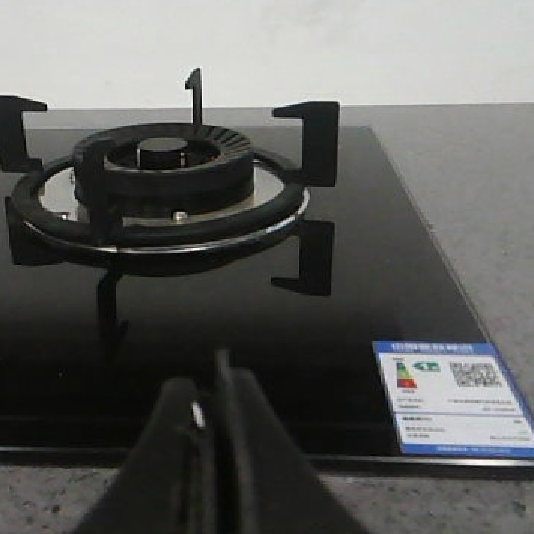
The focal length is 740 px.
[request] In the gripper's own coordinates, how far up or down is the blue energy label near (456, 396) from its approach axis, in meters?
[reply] 0.075 down
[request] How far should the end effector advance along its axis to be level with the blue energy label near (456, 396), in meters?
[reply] 0.126
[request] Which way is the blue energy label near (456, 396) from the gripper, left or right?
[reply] right
